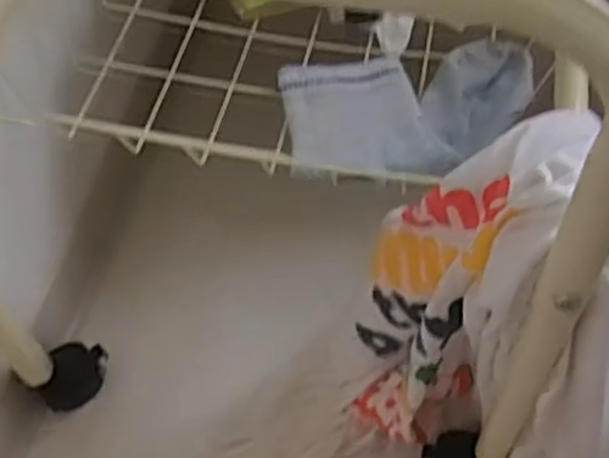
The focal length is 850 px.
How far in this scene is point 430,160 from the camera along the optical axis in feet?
1.520

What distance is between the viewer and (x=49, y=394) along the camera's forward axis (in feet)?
2.076

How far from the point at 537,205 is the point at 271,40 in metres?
0.250

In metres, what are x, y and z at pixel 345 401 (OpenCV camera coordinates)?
(0.030, 0.123, 0.616)

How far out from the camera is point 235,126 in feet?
1.676

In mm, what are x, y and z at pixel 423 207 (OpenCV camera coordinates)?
(60, -11, 428)

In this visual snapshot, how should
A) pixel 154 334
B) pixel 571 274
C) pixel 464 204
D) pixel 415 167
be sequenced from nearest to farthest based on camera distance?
pixel 571 274, pixel 464 204, pixel 415 167, pixel 154 334

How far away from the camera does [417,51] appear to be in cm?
55.1

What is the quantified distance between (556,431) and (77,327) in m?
0.391

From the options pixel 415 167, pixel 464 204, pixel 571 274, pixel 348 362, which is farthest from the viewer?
pixel 348 362

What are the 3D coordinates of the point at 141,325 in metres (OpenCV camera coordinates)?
(-0.131, 0.078, 0.701)

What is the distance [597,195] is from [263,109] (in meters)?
0.260

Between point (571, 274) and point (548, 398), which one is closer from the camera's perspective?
point (571, 274)

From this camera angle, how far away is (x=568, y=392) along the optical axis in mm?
436

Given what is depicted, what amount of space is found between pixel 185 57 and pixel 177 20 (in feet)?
0.116

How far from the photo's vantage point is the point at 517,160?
391 millimetres

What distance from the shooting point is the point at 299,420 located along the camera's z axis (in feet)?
2.027

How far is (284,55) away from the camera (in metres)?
0.555

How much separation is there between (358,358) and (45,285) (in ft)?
0.790

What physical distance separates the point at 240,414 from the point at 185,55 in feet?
0.863

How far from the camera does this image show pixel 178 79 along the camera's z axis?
536 mm

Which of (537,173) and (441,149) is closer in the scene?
(537,173)

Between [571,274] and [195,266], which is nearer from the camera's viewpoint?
[571,274]
